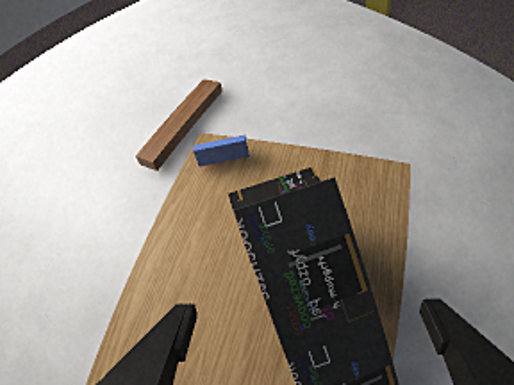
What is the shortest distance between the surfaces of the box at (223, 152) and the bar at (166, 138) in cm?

roughly 3.8 centimetres

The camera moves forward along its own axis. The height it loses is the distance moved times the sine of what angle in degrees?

roughly 54 deg

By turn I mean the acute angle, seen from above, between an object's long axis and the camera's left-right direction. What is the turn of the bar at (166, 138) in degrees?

roughly 64 deg

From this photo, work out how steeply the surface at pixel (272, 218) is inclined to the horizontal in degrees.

roughly 31 deg

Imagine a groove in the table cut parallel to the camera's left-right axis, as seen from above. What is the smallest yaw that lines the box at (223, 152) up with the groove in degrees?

roughly 9 deg

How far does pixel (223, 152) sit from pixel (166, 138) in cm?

roughly 7.4 centimetres

